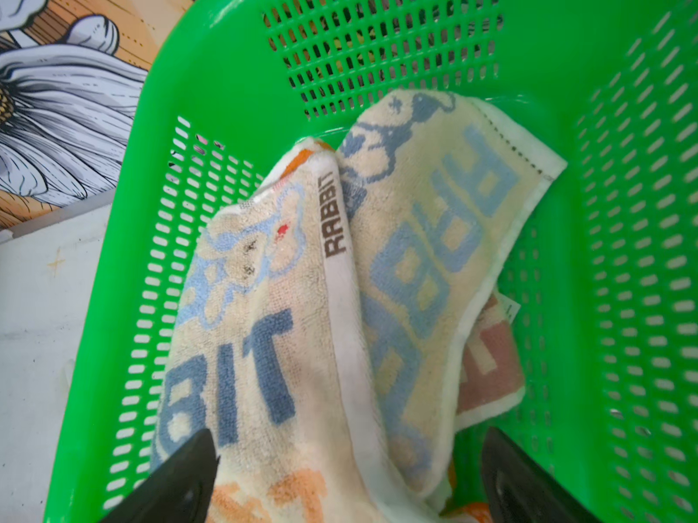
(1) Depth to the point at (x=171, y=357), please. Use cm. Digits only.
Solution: 15.0
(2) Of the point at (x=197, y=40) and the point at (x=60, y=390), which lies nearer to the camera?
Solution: point at (x=197, y=40)
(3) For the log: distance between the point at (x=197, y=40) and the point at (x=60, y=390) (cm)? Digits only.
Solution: 34.0
